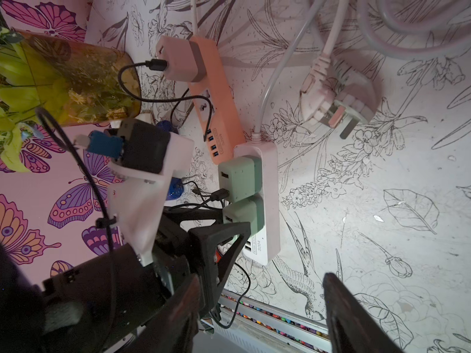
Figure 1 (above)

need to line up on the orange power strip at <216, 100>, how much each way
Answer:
60 millimetres to the left and 51 millimetres up
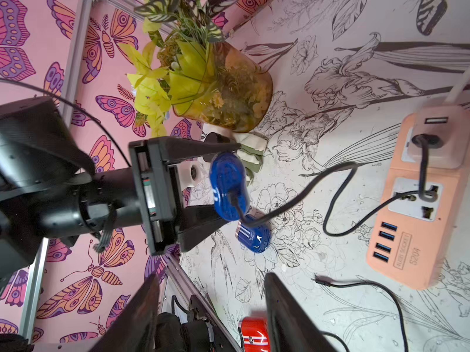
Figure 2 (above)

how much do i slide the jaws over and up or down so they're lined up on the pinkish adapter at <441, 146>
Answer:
174 millimetres to the right and 37 millimetres up
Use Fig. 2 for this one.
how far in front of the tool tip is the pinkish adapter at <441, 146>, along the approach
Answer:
Approximately 82 millimetres
